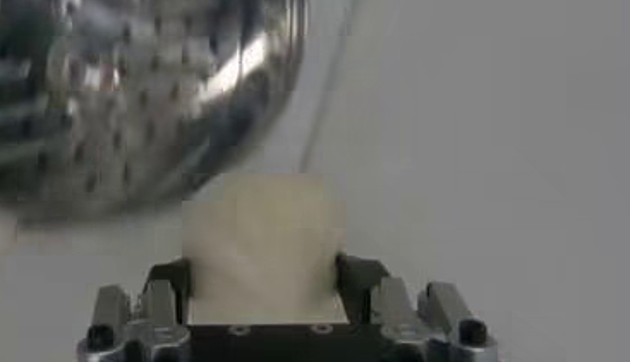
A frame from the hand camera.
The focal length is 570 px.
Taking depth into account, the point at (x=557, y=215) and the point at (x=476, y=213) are 6.1 cm apart.
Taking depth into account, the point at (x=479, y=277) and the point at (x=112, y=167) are 27.1 cm apart.
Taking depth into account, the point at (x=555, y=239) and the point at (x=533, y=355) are 7.9 cm apart.
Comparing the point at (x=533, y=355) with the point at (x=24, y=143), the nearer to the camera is the point at (x=24, y=143).
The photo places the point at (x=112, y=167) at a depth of 34.8 cm.
